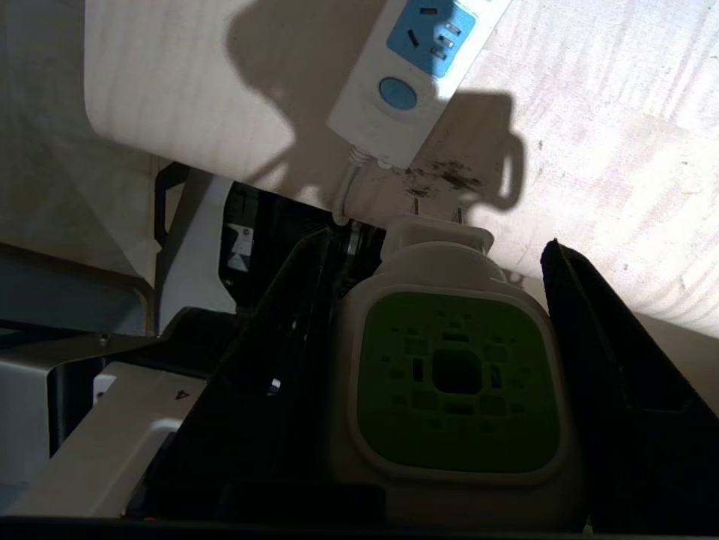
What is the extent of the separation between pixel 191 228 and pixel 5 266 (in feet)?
2.27

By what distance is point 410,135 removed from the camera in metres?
0.27

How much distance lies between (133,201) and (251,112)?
1.06 meters

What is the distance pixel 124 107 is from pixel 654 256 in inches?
13.99

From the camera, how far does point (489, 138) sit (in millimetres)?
289

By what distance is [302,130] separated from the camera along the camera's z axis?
0.972 ft

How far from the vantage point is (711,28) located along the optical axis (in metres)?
0.24

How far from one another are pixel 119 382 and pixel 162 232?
0.65m

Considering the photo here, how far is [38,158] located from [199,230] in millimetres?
574

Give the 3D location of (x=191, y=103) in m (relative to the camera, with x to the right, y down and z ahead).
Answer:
(-0.101, -0.100, 0.301)

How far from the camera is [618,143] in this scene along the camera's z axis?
280 millimetres

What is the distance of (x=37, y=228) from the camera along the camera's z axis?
1.32 metres

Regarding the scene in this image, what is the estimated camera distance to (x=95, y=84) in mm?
307

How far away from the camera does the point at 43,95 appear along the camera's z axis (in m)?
1.14

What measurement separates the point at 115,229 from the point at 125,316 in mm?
224

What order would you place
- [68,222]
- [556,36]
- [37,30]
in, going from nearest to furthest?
[556,36] < [37,30] < [68,222]

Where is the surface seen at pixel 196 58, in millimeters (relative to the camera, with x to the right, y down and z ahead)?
(-94, -122, 287)

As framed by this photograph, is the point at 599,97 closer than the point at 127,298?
Yes

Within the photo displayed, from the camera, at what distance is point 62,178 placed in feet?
4.06

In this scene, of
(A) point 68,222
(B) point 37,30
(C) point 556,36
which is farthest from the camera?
(A) point 68,222

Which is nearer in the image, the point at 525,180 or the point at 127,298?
the point at 525,180

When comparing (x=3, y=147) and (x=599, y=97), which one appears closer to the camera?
(x=599, y=97)

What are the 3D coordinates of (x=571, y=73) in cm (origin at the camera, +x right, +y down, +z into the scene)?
(12.1, -11.2, 26.6)
